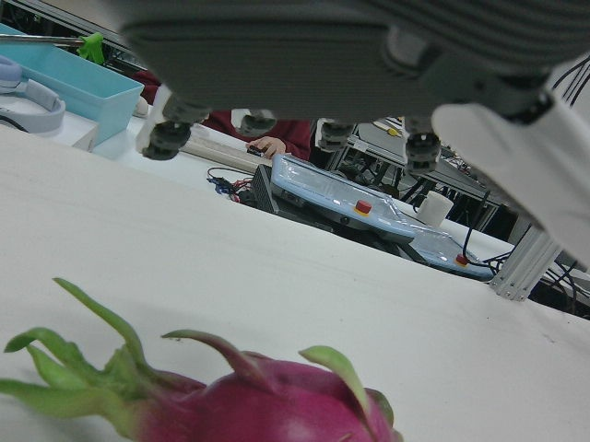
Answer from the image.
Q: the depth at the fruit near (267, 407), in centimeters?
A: 19.3 cm
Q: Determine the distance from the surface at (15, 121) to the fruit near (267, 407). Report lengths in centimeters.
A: 54.3 cm
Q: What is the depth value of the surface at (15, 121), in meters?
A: 0.549 m
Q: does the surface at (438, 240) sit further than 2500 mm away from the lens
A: nope
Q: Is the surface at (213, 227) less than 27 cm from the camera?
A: nope
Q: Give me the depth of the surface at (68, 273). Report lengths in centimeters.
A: 35.2 cm
